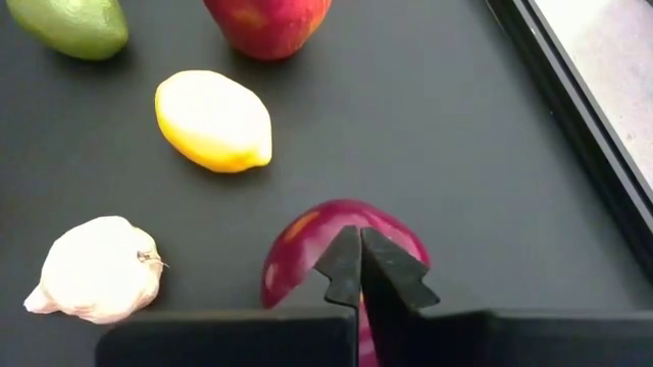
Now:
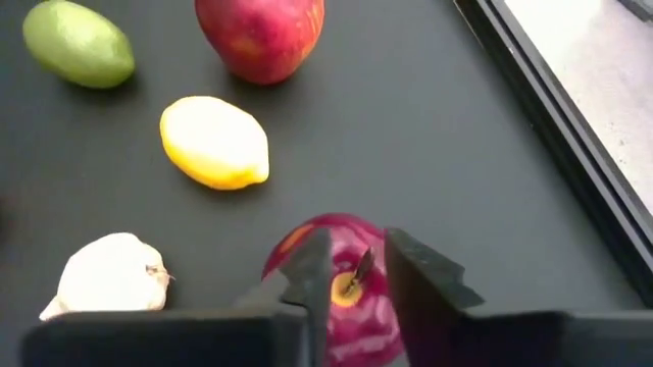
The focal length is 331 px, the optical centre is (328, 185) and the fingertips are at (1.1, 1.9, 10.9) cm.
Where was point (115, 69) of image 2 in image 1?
[107, 39]
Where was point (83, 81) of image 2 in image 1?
[71, 50]
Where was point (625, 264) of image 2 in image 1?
[645, 261]
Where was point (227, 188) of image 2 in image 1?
[227, 170]
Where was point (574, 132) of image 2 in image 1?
[598, 120]
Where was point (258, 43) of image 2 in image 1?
[263, 12]
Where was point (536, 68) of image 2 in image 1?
[558, 51]
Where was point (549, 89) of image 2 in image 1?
[572, 72]
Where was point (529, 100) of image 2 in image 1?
[549, 86]
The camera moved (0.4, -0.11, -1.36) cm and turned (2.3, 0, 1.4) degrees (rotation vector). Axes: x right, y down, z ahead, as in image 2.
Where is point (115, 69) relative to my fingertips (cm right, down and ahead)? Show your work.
Match in image 1: (107, 39)
Lens distortion: small
With the camera's turn undone = (107, 39) rotated by (-2.3, 0, -1.4) degrees = (107, 60)
Shift in y = 60 − 69 = -9 px, too small to triangulate
Depth ≈ 20.3 cm
Right of the camera ≈ -13.2 cm
Down from the camera ≈ -7.2 cm
From the fingertips = (right, down, depth) − fingertips = (-13.2, -7.2, 20.3) − (1.1, 1.9, 10.9) = (-14.3, -9.1, 9.4) cm
Between the fingers? no
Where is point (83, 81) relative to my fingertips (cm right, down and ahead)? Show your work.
Match in image 1: (71, 50)
Lens distortion: small
With the camera's turn undone = (71, 50) rotated by (-2.3, 0, -1.4) degrees = (72, 71)
Shift in x = 72 − 83 = -11 px
Pixels from centre = 72 − 328 = -256 px
Depth = (focal length × move right − pixels from centre × move ahead) ÷ shift = (331 × 0.4 − (-256) × (-1.36)) ÷ (-11) = (132.4 − 348.16) ÷ (-11) = -215.76 ÷ (-11) = 19.6 cm
Right of the camera ≈ -14.7 cm
Down from the camera ≈ -6.3 cm
From the fingertips = (right, down, depth) − fingertips = (-14.7, -6.3, 19.6) − (1.1, 1.9, 10.9) = (-15.8, -8.2, 8.7) cm
Between the fingers? no
